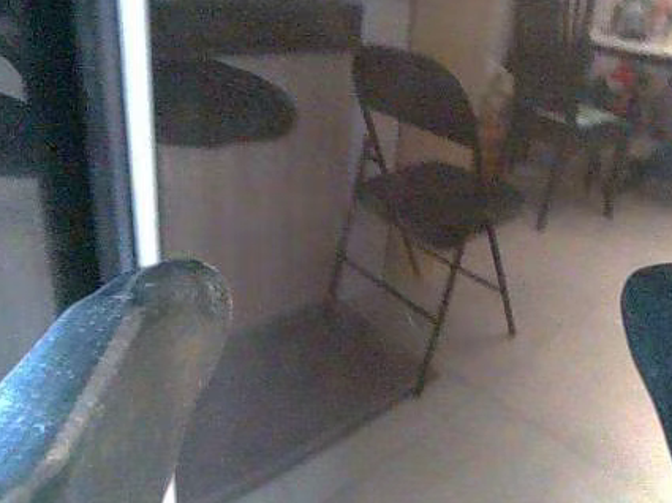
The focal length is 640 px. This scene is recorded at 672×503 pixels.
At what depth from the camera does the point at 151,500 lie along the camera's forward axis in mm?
76

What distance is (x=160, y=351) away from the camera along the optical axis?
0.250 feet

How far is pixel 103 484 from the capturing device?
0.211 feet

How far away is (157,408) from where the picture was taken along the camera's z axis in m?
0.076

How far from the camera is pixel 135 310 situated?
2.91 inches

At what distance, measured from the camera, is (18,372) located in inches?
2.61

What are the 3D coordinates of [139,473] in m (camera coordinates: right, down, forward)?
(-0.022, 0.025, 0.072)

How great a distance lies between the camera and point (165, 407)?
7.8 centimetres

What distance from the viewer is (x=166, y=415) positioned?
7.9cm

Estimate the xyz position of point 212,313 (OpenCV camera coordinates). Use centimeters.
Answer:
(-1.8, 0.9, 9.4)

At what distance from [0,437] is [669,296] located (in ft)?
0.260

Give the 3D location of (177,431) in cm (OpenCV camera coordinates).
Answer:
(-2.0, 2.3, 8.3)

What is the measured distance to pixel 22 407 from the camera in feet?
0.205
